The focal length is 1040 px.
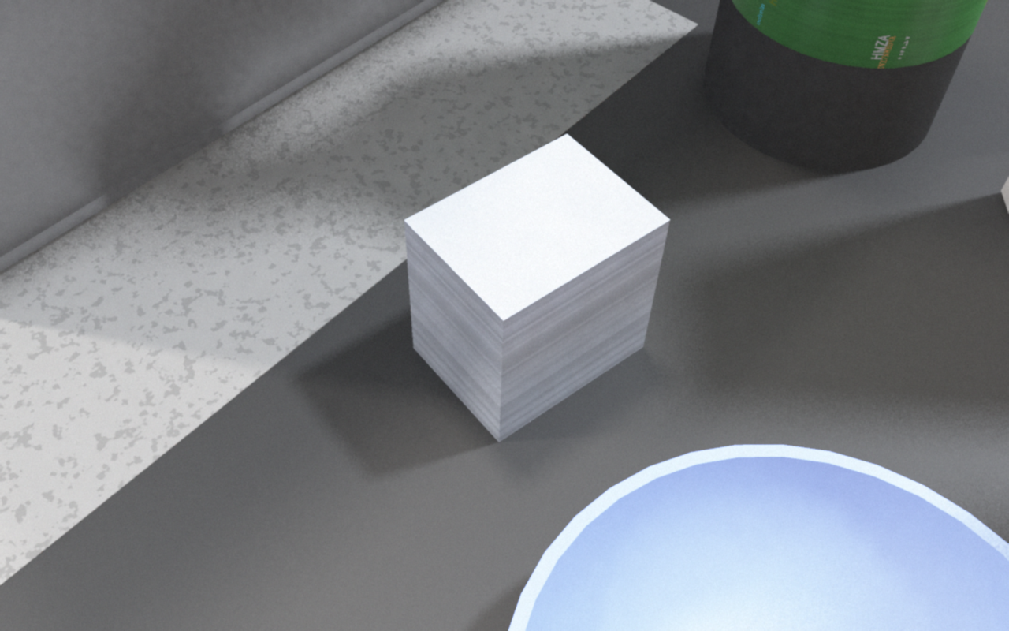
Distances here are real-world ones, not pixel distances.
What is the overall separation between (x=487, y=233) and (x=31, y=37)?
0.105m

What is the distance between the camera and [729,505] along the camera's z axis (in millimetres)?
231

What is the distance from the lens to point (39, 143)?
25.5cm

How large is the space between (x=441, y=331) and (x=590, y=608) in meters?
0.077

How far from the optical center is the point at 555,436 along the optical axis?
264mm

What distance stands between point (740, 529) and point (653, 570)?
0.022m

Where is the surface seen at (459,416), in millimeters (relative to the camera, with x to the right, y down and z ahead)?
(-12, 26, 267)

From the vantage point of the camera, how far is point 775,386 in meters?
0.275

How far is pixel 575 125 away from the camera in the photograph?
0.338m

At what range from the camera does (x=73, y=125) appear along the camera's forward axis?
0.853ft

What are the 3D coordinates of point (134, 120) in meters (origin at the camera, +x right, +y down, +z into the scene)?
(-0.099, -0.052, 0.281)

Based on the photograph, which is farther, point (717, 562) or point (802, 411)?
point (802, 411)

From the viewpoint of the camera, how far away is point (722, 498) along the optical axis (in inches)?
9.04

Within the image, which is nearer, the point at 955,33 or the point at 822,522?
the point at 822,522

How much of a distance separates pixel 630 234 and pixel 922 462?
0.096 metres

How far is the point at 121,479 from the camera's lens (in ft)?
0.831

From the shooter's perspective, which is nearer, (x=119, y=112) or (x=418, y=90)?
(x=119, y=112)
